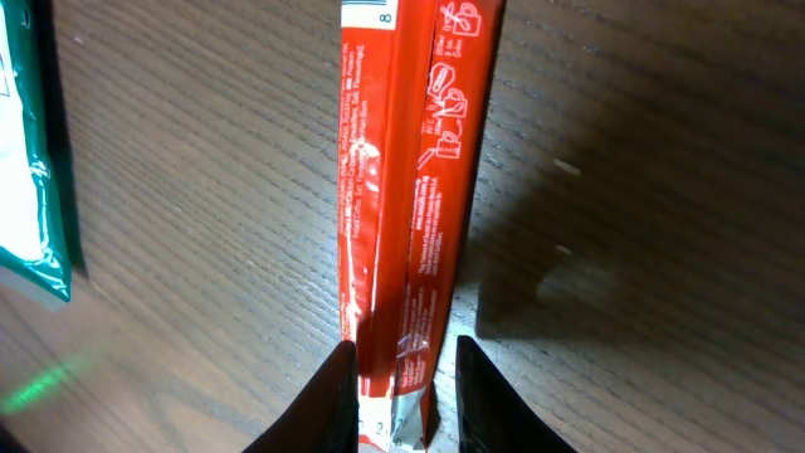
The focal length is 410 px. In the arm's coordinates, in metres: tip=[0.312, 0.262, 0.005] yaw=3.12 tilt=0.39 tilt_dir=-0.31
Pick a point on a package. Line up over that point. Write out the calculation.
Package: pixel (34, 263)
Where the gripper would land: (398, 373)
Gap right in the image ≈ -0.157 m
Gap up in the image ≈ -0.002 m
Image right, in the arm's axes = (cos(yaw), sin(yaw)) = (cos(3.12), sin(3.12)) = (-1.000, 0.022)
Image up, in the arm's axes = (-sin(yaw), cos(yaw)) = (-0.022, -1.000)
Move = gap right × image right + gap up × image up = -0.157 × (-1.000, 0.022) + (-0.002) × (-0.022, -1.000) = (0.157, -0.001) m
New position = tip + move = (0.312, 0.262) + (0.157, -0.001) = (0.469, 0.261) m
Distance to move = √(0.157² + (-0.001)²) = 0.157 m
Lined up to begin with (within 0.02 m)? 0.157 ≥ 0.02, so no
